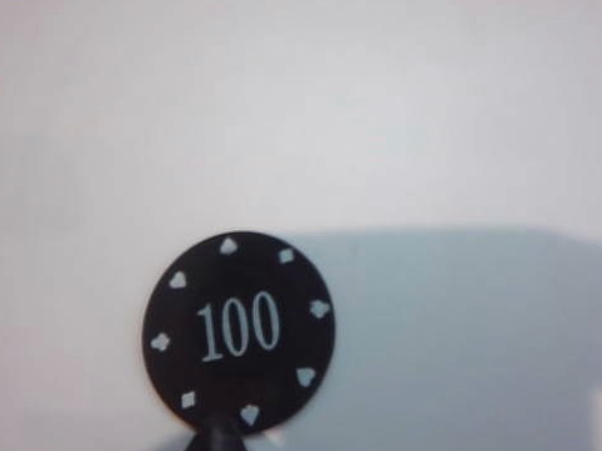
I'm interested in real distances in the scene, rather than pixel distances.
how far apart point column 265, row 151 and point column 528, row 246 54 mm.
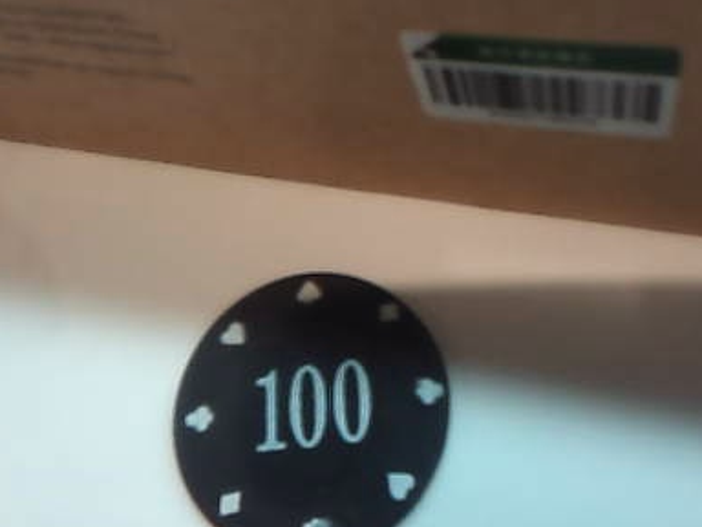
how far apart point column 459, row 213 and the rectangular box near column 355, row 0 46 mm.
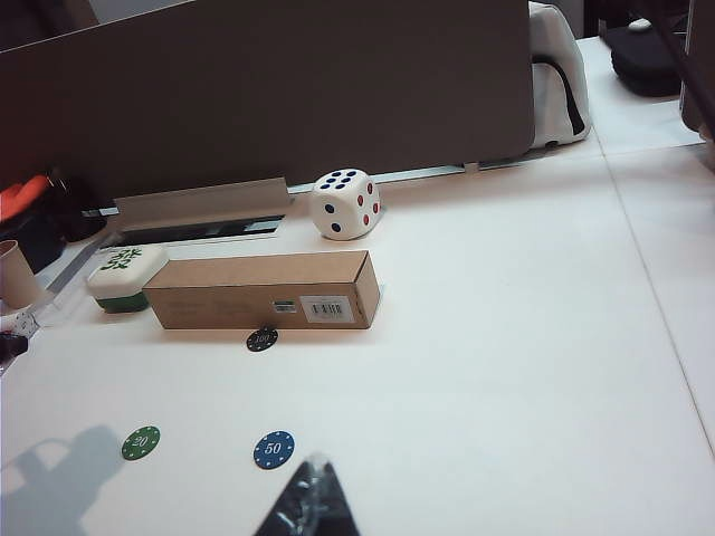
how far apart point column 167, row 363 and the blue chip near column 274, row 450 221 mm.
